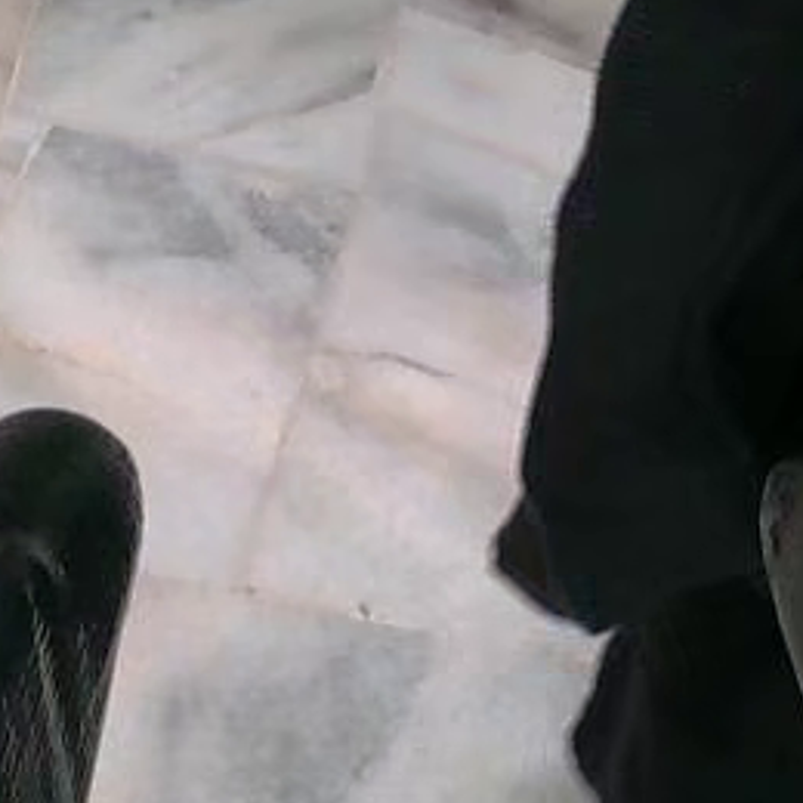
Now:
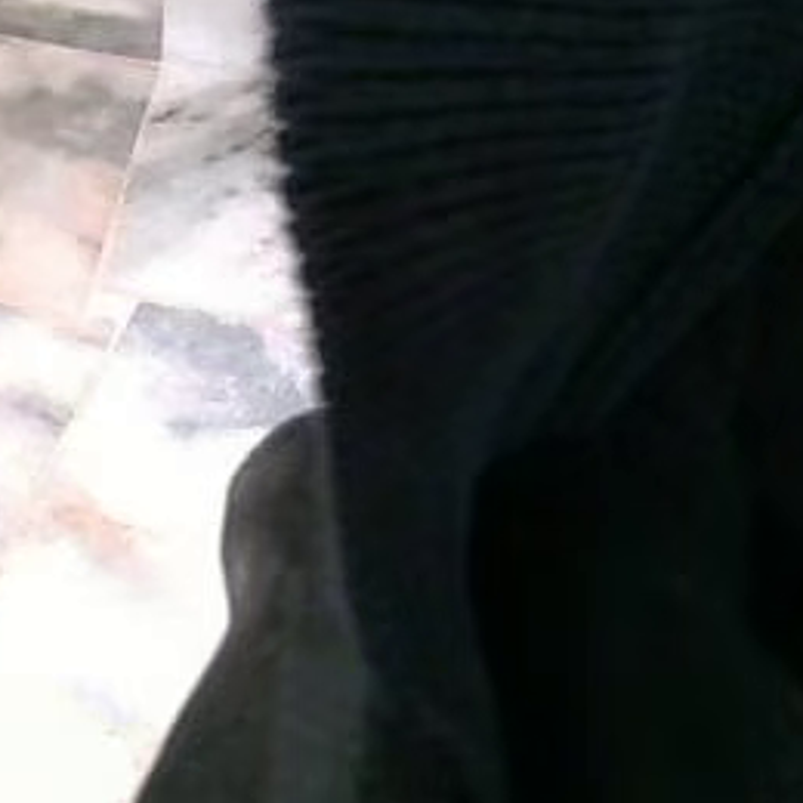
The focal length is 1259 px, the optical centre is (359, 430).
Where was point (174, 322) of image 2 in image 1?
[87, 148]
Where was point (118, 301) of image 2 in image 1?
[30, 124]
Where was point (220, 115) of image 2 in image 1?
out of view
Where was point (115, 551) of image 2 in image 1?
[31, 376]
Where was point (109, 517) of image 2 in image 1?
[24, 342]
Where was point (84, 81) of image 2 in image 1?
out of view
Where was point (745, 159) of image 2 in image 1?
moved
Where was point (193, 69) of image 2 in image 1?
out of view
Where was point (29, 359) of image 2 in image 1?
out of view
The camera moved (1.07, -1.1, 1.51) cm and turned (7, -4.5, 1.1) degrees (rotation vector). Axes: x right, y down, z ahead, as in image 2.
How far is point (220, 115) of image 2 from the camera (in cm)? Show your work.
Same point in image 1: out of view, so can't triangulate
Depth by eye: about 117.6 cm
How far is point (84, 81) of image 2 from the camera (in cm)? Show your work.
Same point in image 1: out of view, so can't triangulate
Depth by eye: about 121.2 cm
